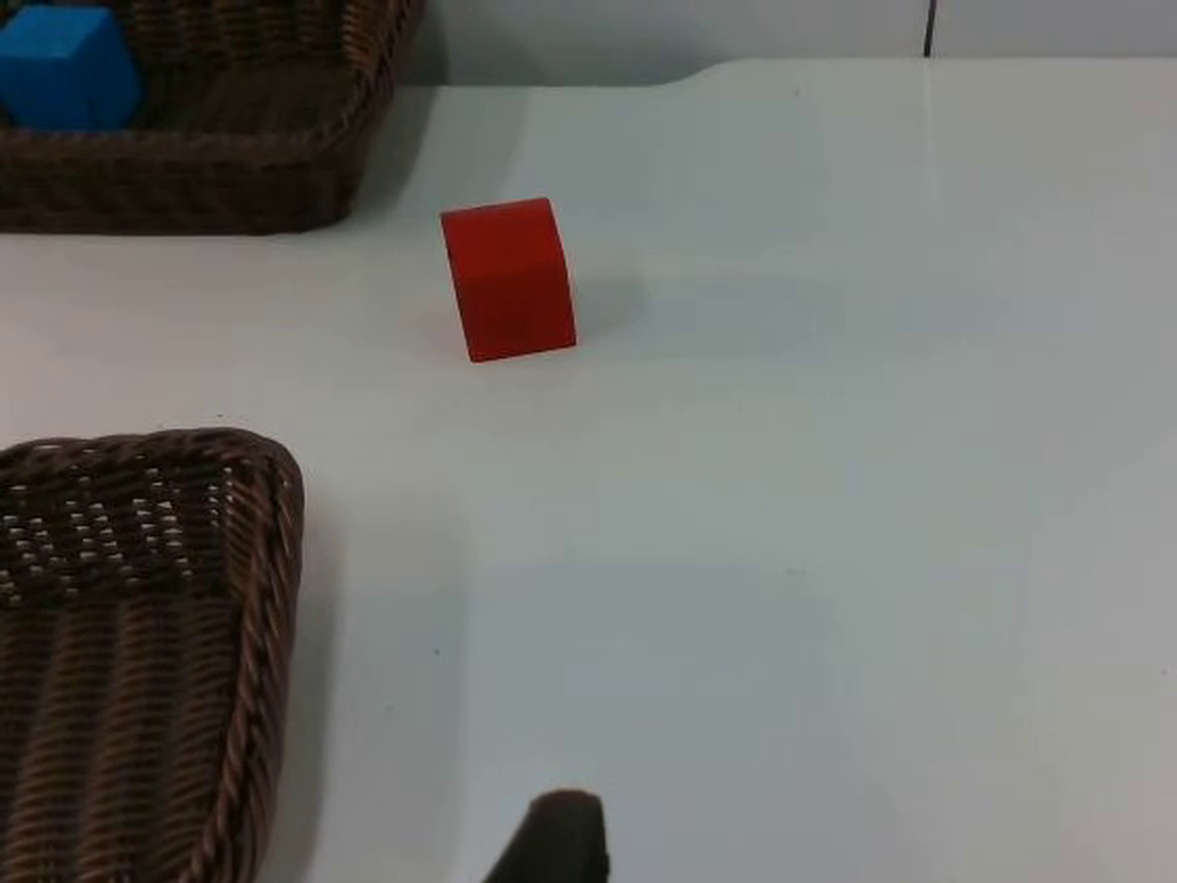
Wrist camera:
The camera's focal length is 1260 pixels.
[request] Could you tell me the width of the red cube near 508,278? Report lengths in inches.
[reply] 1.9 in
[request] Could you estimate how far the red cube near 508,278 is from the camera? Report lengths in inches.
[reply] 21.0 in
